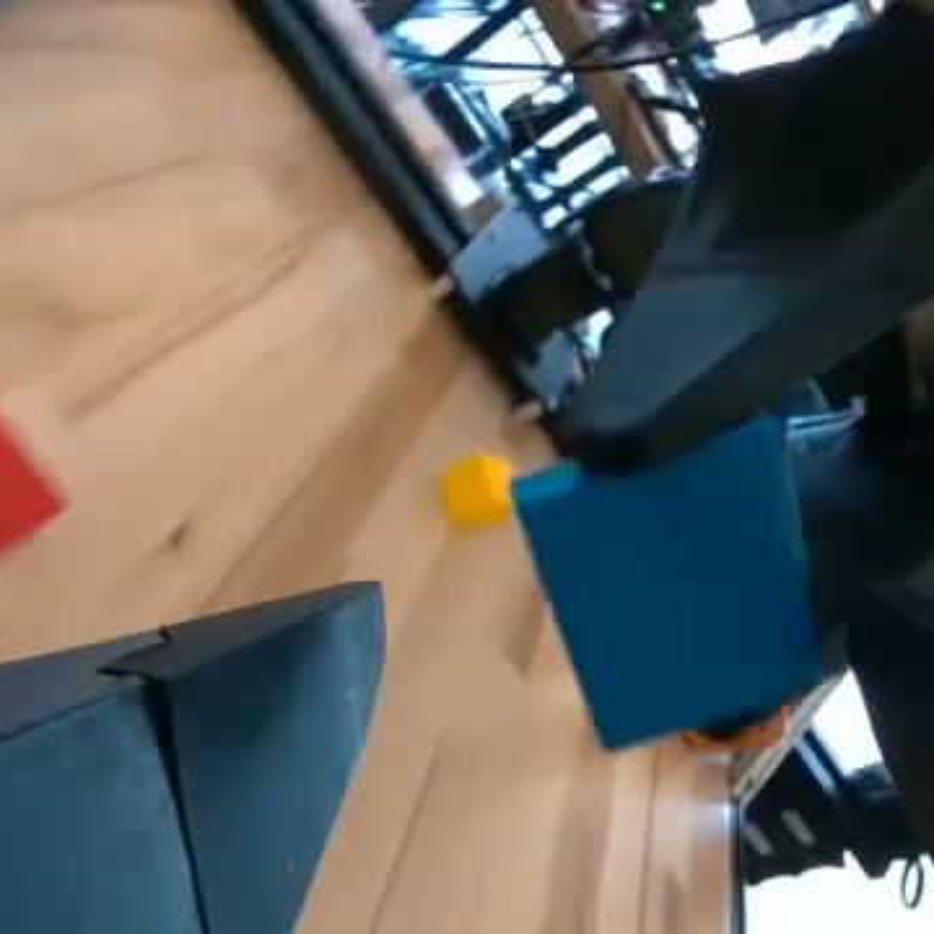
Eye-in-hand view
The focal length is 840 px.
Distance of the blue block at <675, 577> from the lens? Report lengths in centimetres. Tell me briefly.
Looking through the camera, the blue block at <675, 577> is about 10.1 cm away.

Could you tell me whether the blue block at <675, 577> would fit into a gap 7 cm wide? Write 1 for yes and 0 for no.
1

